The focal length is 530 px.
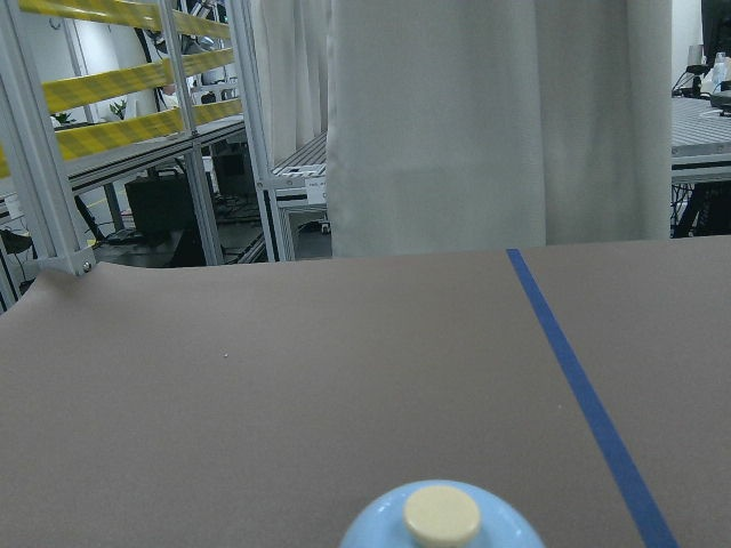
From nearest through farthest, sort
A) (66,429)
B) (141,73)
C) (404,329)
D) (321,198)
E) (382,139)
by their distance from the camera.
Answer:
(66,429)
(404,329)
(382,139)
(321,198)
(141,73)

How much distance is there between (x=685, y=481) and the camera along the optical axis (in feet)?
0.672

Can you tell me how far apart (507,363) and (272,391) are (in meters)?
0.135

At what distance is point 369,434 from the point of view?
25.6cm

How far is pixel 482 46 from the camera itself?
88.2cm

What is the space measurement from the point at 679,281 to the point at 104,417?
0.383 m

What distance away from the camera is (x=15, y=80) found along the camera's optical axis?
412 mm

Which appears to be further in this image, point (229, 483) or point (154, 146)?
point (154, 146)

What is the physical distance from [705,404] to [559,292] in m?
0.141

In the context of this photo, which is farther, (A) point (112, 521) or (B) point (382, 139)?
(B) point (382, 139)

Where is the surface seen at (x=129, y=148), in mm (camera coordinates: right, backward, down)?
(-770, -1729, -416)

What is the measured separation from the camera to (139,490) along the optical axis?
0.236m

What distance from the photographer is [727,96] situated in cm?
132.1

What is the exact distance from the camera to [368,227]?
1022mm

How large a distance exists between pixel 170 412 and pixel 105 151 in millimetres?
1594

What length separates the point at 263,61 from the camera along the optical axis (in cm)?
112.4

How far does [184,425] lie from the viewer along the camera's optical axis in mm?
280

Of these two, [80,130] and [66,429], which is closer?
[66,429]

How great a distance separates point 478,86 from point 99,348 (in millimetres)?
755

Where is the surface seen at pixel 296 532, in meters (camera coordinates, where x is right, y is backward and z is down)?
(-0.027, -0.204, 0.099)

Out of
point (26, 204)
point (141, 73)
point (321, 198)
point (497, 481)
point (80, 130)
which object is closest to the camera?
point (497, 481)

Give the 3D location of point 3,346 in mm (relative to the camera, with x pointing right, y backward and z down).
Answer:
(-271, -396, 53)

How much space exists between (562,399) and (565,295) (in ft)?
0.409
